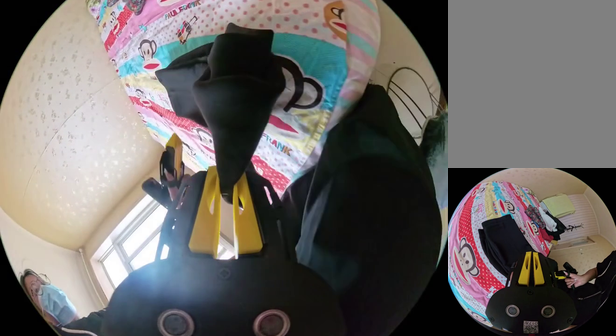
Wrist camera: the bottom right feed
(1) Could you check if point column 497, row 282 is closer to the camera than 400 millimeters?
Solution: yes
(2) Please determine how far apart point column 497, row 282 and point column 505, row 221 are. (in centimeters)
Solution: The straight-line distance between point column 497, row 282 and point column 505, row 221 is 34.7 centimeters.
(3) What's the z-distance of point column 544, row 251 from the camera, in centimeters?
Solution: In this image, the depth of point column 544, row 251 is roughly 56.7 centimeters.
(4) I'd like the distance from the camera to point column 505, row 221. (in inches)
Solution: In this image, the depth of point column 505, row 221 is roughly 9.4 inches.
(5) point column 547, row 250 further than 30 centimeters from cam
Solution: yes
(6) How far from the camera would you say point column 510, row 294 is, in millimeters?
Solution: Relative to the camera, point column 510, row 294 sits at a depth of 41 millimeters.
